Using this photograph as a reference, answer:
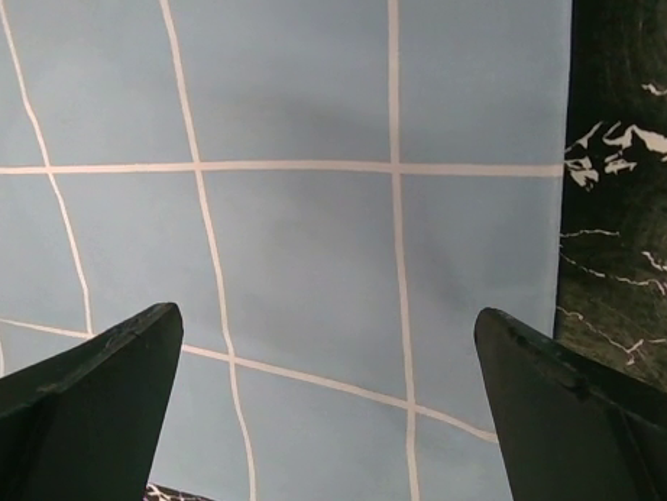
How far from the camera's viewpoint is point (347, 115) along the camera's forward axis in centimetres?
17.9

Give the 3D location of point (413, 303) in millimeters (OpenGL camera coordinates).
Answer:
(27, -18, -193)

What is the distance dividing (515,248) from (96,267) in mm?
187

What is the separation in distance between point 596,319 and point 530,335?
6.4 cm

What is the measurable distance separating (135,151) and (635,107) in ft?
0.576

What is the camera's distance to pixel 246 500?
26.4 cm

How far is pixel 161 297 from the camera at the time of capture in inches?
9.73

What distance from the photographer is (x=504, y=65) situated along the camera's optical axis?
0.510 ft

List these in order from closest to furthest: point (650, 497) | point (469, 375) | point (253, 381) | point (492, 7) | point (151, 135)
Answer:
point (650, 497) < point (492, 7) < point (469, 375) < point (151, 135) < point (253, 381)

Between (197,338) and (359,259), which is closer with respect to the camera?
(359,259)

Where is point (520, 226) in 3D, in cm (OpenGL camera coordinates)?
(5.5, 0.7, -16.7)

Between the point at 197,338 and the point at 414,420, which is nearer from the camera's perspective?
the point at 414,420

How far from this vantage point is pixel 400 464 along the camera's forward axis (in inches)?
8.72

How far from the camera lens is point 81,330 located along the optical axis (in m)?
0.275

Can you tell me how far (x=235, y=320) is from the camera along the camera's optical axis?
0.761ft

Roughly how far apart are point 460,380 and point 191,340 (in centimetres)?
11.9

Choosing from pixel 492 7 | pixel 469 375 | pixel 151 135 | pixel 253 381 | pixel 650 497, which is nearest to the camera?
pixel 650 497

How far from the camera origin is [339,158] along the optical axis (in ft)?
0.611

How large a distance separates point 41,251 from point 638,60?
0.260 meters

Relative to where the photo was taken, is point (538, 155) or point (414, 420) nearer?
point (538, 155)

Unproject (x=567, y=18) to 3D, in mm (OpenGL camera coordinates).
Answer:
(61, 60, -145)

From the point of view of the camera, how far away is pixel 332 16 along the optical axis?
0.557 ft

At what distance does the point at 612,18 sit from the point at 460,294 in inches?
3.52
